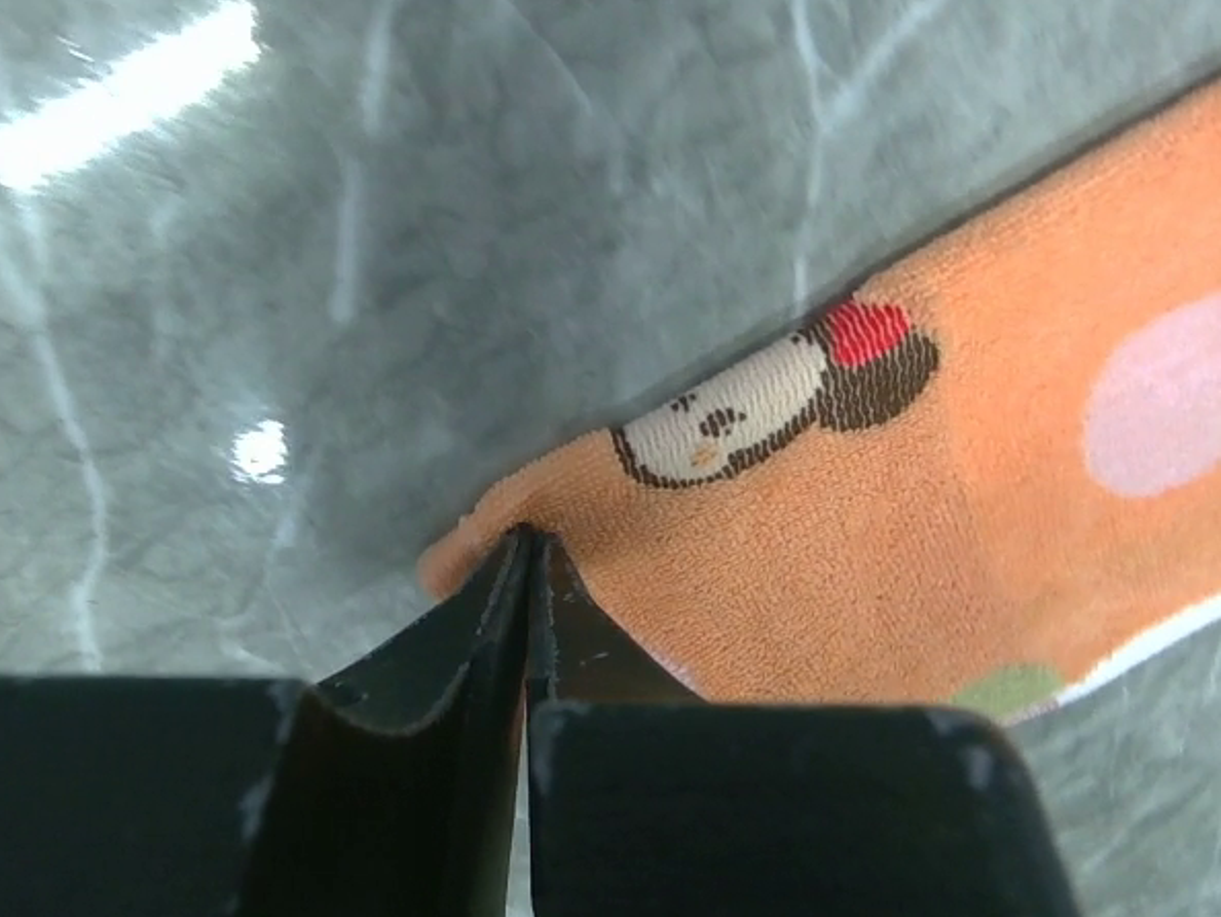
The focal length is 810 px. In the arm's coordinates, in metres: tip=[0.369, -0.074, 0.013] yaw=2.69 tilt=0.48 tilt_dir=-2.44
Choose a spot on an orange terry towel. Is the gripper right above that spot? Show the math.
Orange terry towel: at (944, 498)
Going straight down, the gripper lands at: (524, 534)
Gap right in the image ≈ 0.086 m
Gap up in the image ≈ 0.003 m
Image right, in the arm's axes = (cos(yaw), sin(yaw)) = (cos(2.69), sin(2.69)) = (-0.900, 0.436)
Image up, in the arm's axes = (-sin(yaw), cos(yaw)) = (-0.436, -0.900)
Move = gap right × image right + gap up × image up = 0.086 × (-0.900, 0.436) + 0.003 × (-0.436, -0.900) = (-0.079, 0.035) m
New position = tip + move = (0.369, -0.074) + (-0.079, 0.035) = (0.290, -0.039) m
Distance to move = √((-0.079)² + 0.035²) = 0.086 m
Lined up (within 0.02 m)? 0.086 ≥ 0.02, so no
